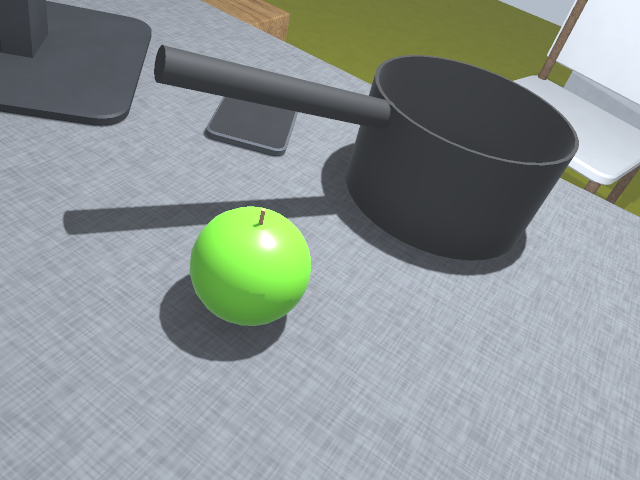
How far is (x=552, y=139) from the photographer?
1.585ft

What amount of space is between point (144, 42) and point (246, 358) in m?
0.398

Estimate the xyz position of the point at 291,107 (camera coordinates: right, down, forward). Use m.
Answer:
(-0.019, -0.088, 0.374)

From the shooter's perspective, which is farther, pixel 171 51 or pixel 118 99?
pixel 118 99

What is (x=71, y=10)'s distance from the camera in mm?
598

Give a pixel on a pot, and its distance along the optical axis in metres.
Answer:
(412, 161), 0.410 metres

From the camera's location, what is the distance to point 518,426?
0.340 meters

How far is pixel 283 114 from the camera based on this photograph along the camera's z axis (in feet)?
1.780

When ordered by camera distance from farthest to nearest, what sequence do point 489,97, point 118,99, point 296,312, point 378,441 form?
point 489,97, point 118,99, point 296,312, point 378,441

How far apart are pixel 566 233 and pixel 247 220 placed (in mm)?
335

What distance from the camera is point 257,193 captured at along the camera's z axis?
45.2 cm

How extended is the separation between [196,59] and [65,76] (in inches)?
8.91

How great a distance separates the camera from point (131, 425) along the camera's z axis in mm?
282

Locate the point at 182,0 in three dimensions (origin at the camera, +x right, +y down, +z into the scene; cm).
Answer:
(-17.6, -30.6, 72.1)

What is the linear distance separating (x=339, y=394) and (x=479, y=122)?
327 mm

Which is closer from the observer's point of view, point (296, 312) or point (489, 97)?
point (296, 312)

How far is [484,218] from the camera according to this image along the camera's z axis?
1.385 feet

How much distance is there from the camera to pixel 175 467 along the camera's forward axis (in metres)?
0.272
